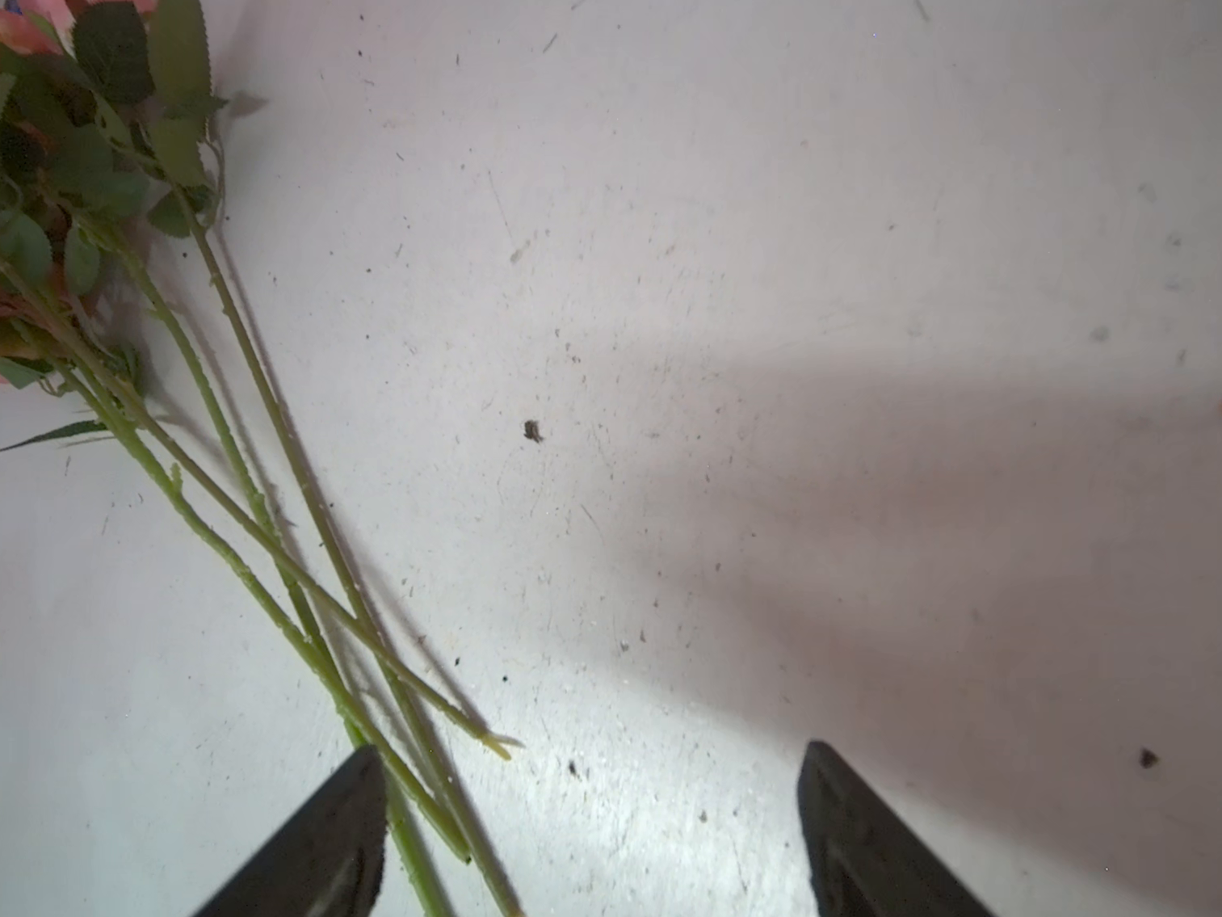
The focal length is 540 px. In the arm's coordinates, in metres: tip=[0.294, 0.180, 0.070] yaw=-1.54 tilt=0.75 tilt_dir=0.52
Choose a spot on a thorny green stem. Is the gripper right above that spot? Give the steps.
Thorny green stem: at (442, 776)
Where the gripper would land: (687, 700)
Gap right in the picture ≈ -0.081 m
Gap up in the picture ≈ -0.029 m
Picture right, in the arm's axes = (cos(yaw), sin(yaw)) = (cos(-1.54), sin(-1.54)) = (0.031, -1.000)
Picture up, in the arm's axes = (-sin(yaw), cos(yaw)) = (1.000, 0.031)
Move = gap right × picture right + gap up × picture up = -0.081 × (0.031, -1.000) + (-0.029) × (1.000, 0.031) = (-0.032, 0.080) m
New position = tip + move = (0.294, 0.180) + (-0.032, 0.080) = (0.262, 0.260) m
Distance to move = √((-0.032)² + 0.080²) = 0.086 m
Lined up (within 0.02 m)? 0.086 ≥ 0.02, so no
